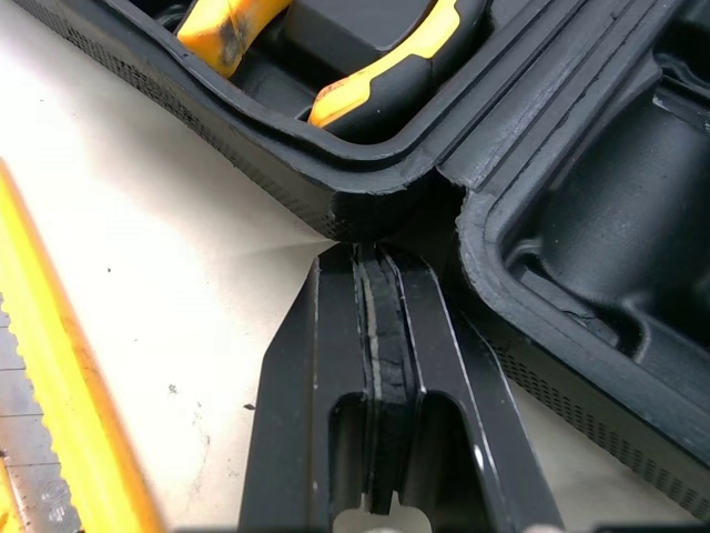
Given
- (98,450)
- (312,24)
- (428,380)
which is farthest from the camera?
(312,24)

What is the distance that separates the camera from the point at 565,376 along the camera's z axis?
63 mm

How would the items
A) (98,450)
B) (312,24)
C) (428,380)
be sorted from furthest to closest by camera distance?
(312,24) → (98,450) → (428,380)

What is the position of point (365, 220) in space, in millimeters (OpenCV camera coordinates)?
(2, -8, 79)

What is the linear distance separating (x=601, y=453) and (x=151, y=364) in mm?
92

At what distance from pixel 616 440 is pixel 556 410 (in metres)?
0.01

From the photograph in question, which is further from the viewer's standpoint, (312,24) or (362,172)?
(312,24)

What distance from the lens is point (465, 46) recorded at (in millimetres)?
96

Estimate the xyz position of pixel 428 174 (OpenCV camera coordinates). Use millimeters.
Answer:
(13, -15, 74)

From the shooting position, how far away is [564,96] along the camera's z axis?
0.09m

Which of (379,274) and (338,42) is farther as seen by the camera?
(338,42)

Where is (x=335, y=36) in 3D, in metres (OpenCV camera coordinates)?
(-0.004, -0.051, 0.099)

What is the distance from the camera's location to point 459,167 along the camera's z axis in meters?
0.07

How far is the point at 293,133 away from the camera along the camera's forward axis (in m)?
0.07

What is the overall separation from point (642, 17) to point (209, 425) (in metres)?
0.13

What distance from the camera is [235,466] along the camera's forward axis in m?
0.08

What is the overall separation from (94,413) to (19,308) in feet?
0.09

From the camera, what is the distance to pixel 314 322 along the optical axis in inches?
2.47

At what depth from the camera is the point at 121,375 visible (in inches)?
3.51

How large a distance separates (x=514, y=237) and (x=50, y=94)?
0.420ft

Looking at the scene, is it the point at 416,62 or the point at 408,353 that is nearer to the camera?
the point at 408,353

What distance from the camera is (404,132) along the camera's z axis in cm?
7.4

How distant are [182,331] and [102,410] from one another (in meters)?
0.02
